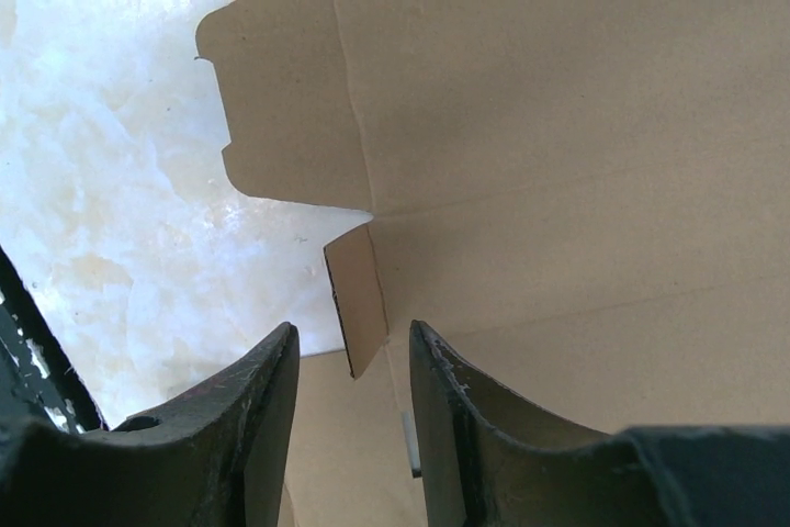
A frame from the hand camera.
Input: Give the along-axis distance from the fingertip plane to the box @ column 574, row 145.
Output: roughly 6.4cm
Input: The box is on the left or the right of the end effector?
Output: right
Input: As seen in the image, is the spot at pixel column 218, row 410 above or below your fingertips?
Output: below
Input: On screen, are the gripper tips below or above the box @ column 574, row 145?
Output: below
